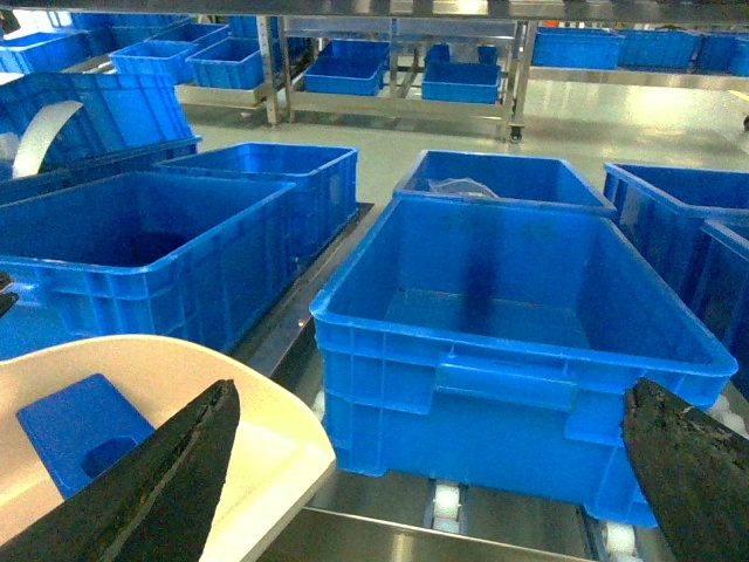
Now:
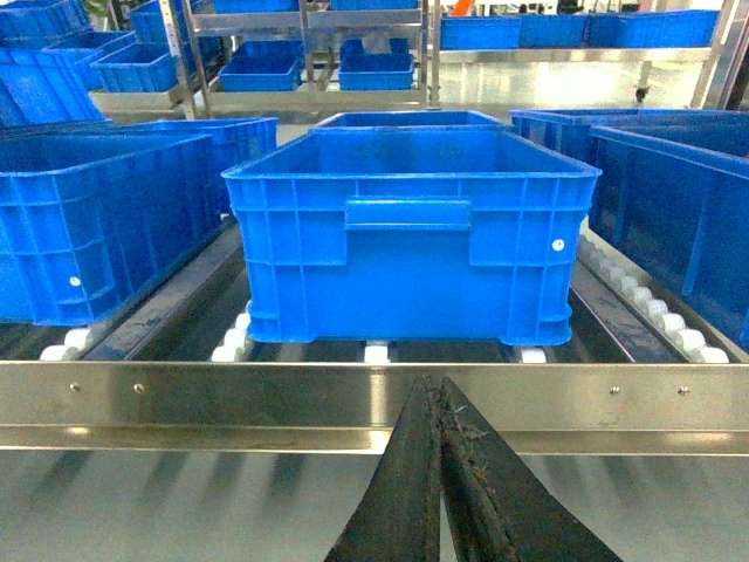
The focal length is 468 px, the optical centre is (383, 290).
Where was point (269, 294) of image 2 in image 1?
[344, 427]
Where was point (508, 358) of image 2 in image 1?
[591, 530]
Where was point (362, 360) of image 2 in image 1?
[431, 507]
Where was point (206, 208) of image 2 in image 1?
[282, 257]
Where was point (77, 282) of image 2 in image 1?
hidden
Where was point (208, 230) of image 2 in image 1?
[282, 279]
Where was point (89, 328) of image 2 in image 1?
hidden
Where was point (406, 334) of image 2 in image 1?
[481, 483]
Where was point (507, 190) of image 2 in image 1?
[621, 375]
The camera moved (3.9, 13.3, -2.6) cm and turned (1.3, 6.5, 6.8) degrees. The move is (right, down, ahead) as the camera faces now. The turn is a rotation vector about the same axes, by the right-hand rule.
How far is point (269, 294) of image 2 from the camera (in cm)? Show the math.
In image 1: (344, 427)
Lens distortion: small
With the camera's turn undone = (344, 427) rotated by (-1.3, -6.5, -6.8) degrees = (307, 448)
Shift in y = 448 − 294 = 154 px
Pixels from centre = 448 − 290 = 158 px
Depth = (focal length × move down − pixels from centre × move ahead) / shift = (468 × 13.3 − 158 × (-2.6)) / 154 = (6224.4 − (-410.8)) / 154 = 6635.2 / 154 = 43.1 cm
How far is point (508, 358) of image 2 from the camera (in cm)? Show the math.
In image 1: (591, 530)
Lens distortion: small
With the camera's turn undone = (591, 530) rotated by (-1.3, -6.5, -6.8) degrees = (558, 510)
Shift in y = 510 − 358 = 152 px
Pixels from centre = 510 − 290 = 220 px
Depth = (focal length × move down − pixels from centre × move ahead) / shift = (468 × 13.3 − 220 × (-2.6)) / 152 = (6224.4 − (-572)) / 152 = 6796.4 / 152 = 44.7 cm
